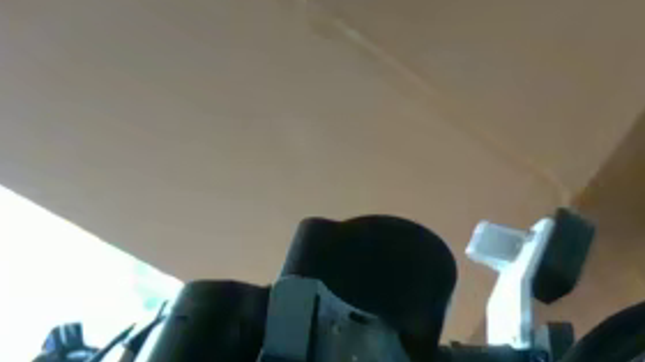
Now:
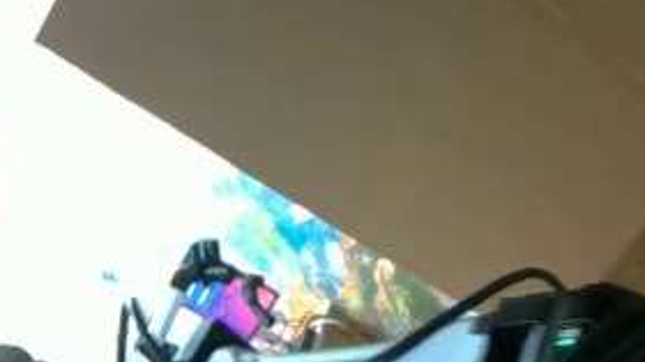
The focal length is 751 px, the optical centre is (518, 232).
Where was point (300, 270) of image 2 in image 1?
hidden
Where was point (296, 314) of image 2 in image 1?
out of view
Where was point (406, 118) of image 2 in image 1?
[276, 184]
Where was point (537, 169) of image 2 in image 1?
hidden
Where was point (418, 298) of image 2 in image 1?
out of view
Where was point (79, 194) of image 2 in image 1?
out of view
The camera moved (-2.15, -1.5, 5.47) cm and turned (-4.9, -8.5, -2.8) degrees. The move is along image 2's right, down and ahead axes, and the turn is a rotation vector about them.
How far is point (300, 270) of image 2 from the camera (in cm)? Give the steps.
In image 1: hidden, so can't triangulate
Depth by eye ~ 261.4 cm
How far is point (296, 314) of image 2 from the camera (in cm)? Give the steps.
In image 1: out of view, so can't triangulate
Depth by eye ~ 267.6 cm
